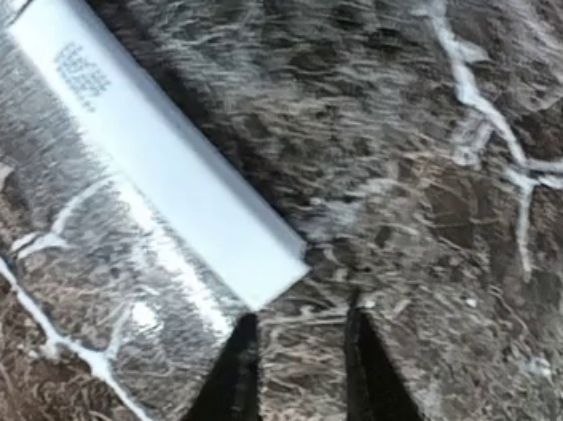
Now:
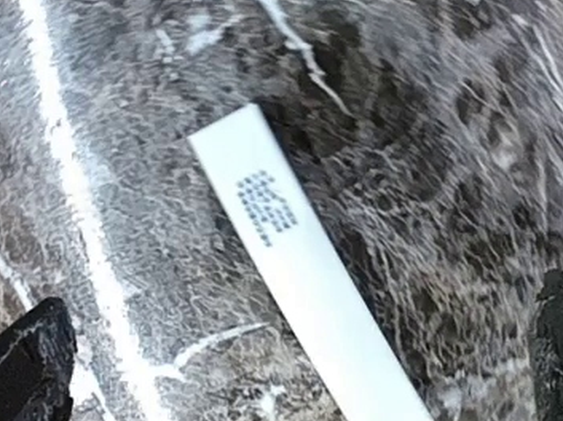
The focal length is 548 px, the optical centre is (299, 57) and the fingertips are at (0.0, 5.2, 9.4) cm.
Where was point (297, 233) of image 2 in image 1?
[113, 93]
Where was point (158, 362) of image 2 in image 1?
[42, 233]
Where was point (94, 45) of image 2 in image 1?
out of view
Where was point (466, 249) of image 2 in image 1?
[289, 65]
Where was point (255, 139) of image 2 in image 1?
[59, 13]
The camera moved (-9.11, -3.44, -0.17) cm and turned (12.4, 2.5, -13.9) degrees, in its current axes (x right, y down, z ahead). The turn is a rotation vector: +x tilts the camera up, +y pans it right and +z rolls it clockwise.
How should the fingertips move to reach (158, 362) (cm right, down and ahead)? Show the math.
In image 1: (42, 233)
Lens distortion: too large to triangulate
Estimated depth: about 20.5 cm
Right of the camera: about -6.0 cm
Down from the camera: about 13.1 cm
From the fingertips = (right, down, depth) - fingertips = (-6.0, 13.1, 20.5) - (0.0, 5.2, 9.4) = (-6.0, 7.9, 11.1) cm
Between the fingers? no
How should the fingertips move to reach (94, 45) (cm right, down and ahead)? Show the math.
In image 1: out of view, so can't triangulate
Estimated depth: about 23.4 cm
Right of the camera: about -9.2 cm
Down from the camera: about -0.5 cm
From the fingertips = (right, down, depth) - fingertips = (-9.2, -0.5, 23.4) - (0.0, 5.2, 9.4) = (-9.2, -5.7, 14.0) cm
Between the fingers? no
